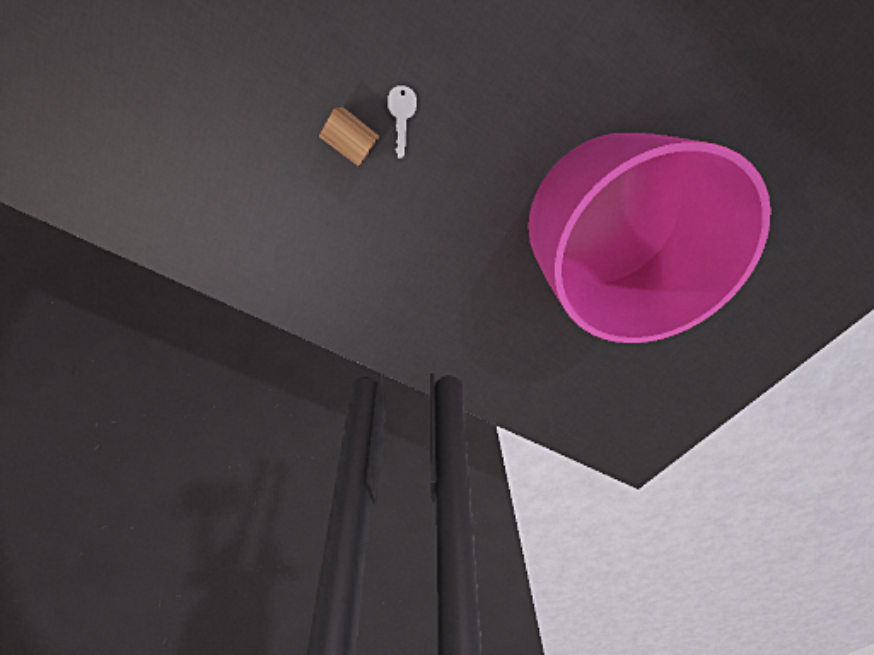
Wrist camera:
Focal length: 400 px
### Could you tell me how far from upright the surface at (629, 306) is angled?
1 degree.

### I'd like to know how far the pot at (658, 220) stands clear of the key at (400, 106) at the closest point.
120mm.

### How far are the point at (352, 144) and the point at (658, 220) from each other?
281mm.

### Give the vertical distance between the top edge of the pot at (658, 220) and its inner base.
96mm.

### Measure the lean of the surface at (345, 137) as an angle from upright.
90 degrees.

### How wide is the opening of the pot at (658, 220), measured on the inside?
139mm.

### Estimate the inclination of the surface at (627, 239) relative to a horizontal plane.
0 degrees.

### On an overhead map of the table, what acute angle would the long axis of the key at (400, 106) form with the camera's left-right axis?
84 degrees.

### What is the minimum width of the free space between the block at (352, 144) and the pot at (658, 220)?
142mm.

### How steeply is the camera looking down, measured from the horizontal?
59 degrees.

